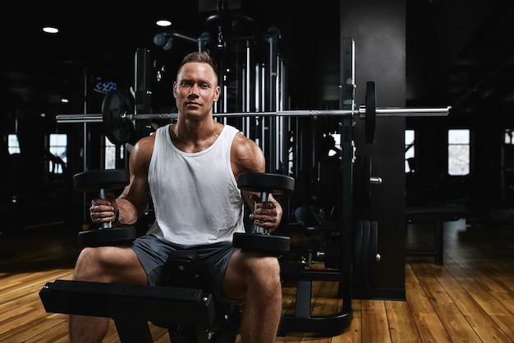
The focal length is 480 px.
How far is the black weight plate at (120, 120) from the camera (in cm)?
239.5
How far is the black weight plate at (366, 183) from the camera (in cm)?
268.4
